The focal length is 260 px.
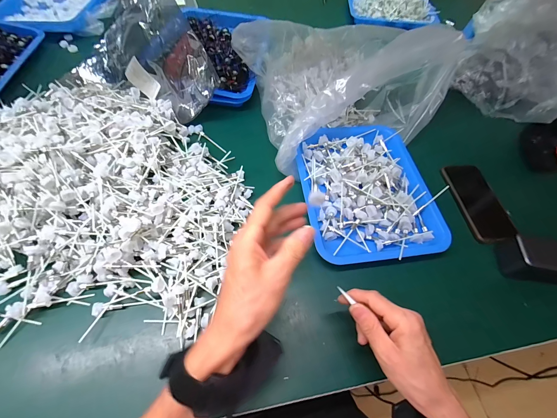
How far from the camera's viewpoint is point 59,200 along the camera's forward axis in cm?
38.1

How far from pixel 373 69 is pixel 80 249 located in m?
0.575

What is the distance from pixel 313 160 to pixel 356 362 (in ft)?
1.091

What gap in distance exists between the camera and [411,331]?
0.257m

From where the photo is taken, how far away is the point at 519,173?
0.574 metres

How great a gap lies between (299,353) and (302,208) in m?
0.206

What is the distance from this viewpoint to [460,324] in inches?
15.96

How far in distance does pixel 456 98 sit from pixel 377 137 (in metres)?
0.345

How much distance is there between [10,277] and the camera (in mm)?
375

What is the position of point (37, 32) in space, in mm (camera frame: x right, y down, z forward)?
(-640, -471, 685)

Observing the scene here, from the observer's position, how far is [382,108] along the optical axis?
22.64 inches

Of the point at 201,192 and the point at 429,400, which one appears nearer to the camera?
the point at 429,400

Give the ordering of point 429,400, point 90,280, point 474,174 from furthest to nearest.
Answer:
1. point 474,174
2. point 90,280
3. point 429,400

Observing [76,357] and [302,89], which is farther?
[302,89]

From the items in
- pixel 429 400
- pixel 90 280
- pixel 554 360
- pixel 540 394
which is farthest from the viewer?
pixel 554 360

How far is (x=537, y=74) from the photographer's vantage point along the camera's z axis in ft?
1.922

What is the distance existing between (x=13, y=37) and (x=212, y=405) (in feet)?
3.167

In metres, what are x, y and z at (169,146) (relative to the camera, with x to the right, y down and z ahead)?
(-0.215, -0.123, 0.507)

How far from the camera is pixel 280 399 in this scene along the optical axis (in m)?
0.324

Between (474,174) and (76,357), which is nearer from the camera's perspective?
(76,357)

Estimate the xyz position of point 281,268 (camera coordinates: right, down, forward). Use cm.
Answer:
(0.3, 5.0, 21.5)

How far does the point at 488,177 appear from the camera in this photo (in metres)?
0.663

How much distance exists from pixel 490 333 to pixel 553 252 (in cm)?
16.6
